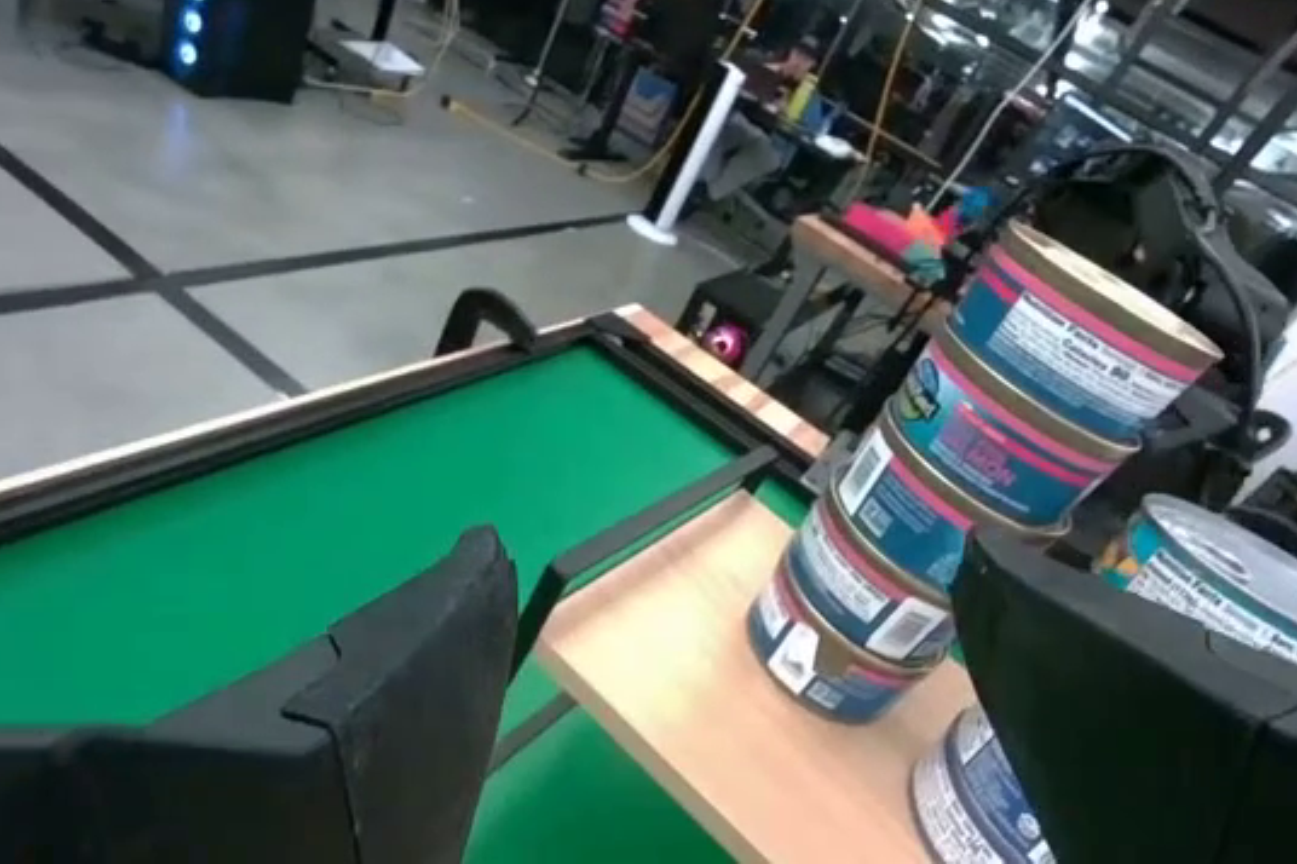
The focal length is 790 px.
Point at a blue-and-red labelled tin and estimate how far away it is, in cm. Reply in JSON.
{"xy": [1053, 320], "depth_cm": 25.6}
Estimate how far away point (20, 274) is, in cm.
189.7
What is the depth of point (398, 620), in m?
0.077
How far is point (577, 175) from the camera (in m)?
4.674
